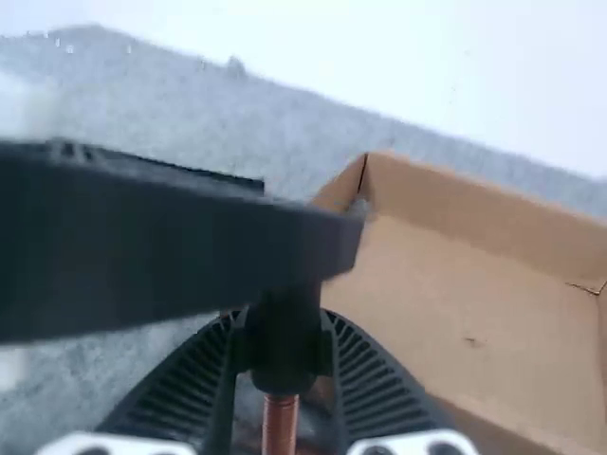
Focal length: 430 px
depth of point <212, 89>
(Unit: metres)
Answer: 0.455 metres from the camera.
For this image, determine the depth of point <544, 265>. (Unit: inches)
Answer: The camera is 10.0 inches from point <544, 265>.
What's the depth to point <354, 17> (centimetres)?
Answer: Estimated at 42.5 centimetres.
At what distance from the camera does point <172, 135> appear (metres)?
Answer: Approximately 0.356 metres.
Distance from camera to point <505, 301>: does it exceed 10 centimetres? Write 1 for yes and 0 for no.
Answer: 1
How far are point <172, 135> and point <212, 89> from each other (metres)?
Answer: Close to 0.122 metres.
